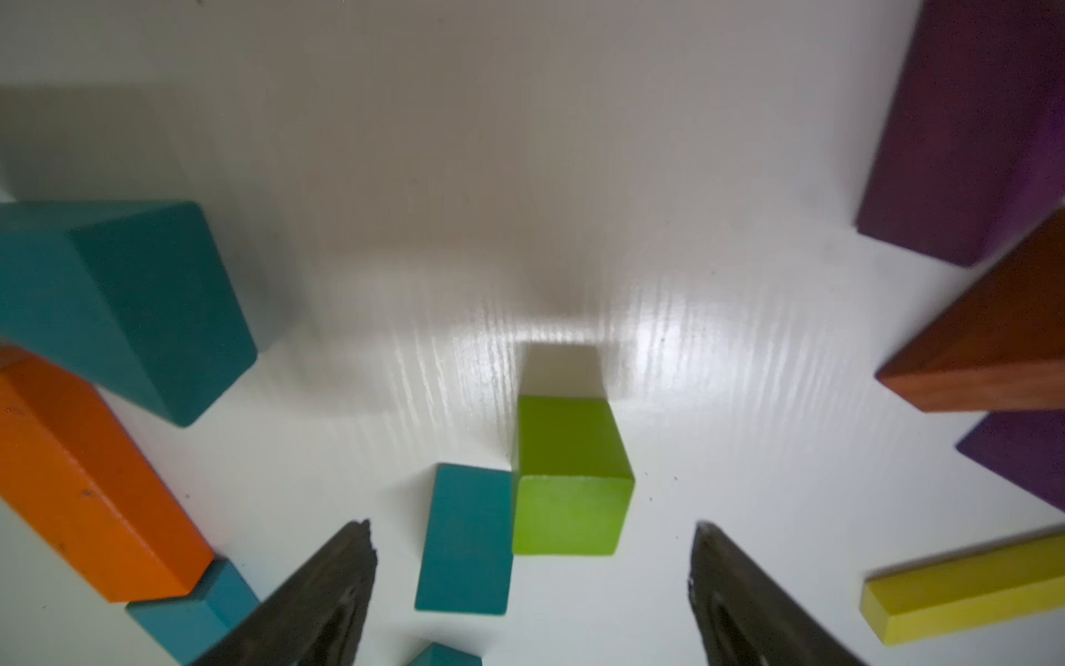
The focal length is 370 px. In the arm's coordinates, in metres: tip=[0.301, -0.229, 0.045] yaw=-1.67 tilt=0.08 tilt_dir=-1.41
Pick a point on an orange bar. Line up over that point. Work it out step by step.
Orange bar: at (135, 523)
Going straight down, the gripper lands at: (530, 527)
Offset right in the picture ≈ -0.121 m
Offset up in the picture ≈ -0.012 m
Picture right, in the arm's axes = (cos(yaw), sin(yaw)) = (cos(-1.67), sin(-1.67)) = (-0.099, -0.995)
Picture up, in the arm's axes = (-sin(yaw), cos(yaw)) = (0.995, -0.099)
Move = offset right × picture right + offset up × picture up = -0.121 × (-0.099, -0.995) + (-0.012) × (0.995, -0.099) = (0.000, 0.122) m
Target = tip + move = (0.301, -0.229) + (0.000, 0.122) = (0.301, -0.107) m
Length of the move = √(0.000² + 0.122²) = 0.122 m
Lined up before moving (within 0.02 m)? 0.122 ≥ 0.02, so no
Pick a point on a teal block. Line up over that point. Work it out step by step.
Teal block: at (116, 292)
Going straight down, the gripper lands at: (530, 527)
Offset right in the picture ≈ -0.076 m
Offset up in the picture ≈ 0.064 m
Picture right, in the arm's axes = (cos(yaw), sin(yaw)) = (cos(-1.67), sin(-1.67)) = (-0.099, -0.995)
Picture up, in the arm's axes = (-sin(yaw), cos(yaw)) = (0.995, -0.099)
Move = offset right × picture right + offset up × picture up = -0.076 × (-0.099, -0.995) + 0.064 × (0.995, -0.099) = (0.071, 0.069) m
Target = tip + move = (0.301, -0.229) + (0.071, 0.069) = (0.372, -0.160) m
Length of the move = √(0.071² + 0.069²) = 0.099 m
Lined up before moving (within 0.02 m)? 0.099 ≥ 0.02, so no
